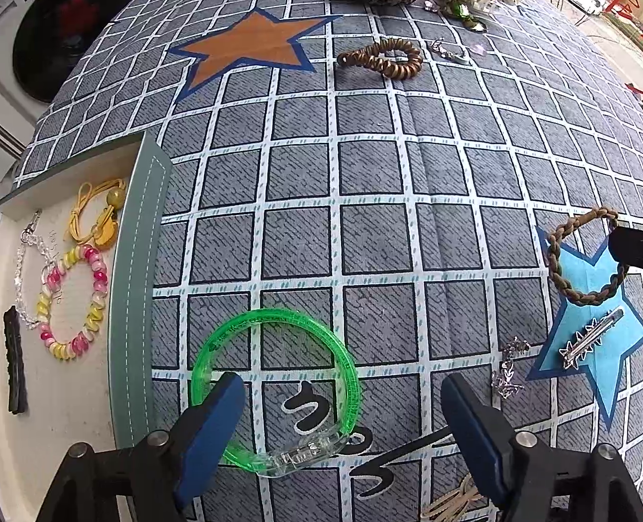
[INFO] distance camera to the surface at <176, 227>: 16.2 cm.
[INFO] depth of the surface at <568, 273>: 14.2 cm.
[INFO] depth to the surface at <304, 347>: 13.9 cm.
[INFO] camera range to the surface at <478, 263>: 14.6 cm.
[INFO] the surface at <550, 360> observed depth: 12.7 cm.
